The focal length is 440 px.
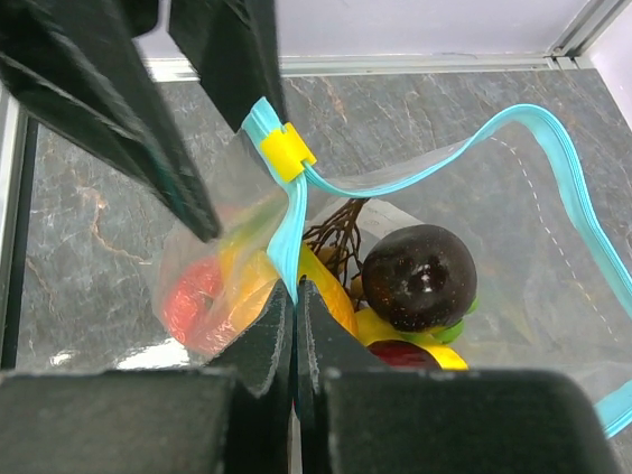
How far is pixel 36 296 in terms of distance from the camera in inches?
14.61

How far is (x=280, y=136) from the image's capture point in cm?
12.5

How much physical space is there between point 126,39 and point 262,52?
4.1cm

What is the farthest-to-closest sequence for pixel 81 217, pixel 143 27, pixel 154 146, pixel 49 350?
pixel 81 217 > pixel 49 350 > pixel 143 27 > pixel 154 146

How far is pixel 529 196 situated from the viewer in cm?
49.9

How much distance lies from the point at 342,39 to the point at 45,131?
375 millimetres

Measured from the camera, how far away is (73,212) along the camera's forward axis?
1.332ft

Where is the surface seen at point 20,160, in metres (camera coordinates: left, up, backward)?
(0.292, 0.075, -0.419)

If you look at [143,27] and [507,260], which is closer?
[143,27]

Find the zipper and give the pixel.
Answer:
(279, 240)

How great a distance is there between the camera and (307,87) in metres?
0.512

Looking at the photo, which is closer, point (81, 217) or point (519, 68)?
point (81, 217)

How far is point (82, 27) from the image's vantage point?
96 mm

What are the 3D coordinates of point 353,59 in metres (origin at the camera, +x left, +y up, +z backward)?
(-0.049, 0.231, -0.568)

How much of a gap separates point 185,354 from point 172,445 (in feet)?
1.202

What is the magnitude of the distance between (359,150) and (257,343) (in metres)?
0.418

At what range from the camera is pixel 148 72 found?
111mm

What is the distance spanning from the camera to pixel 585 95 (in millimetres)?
580
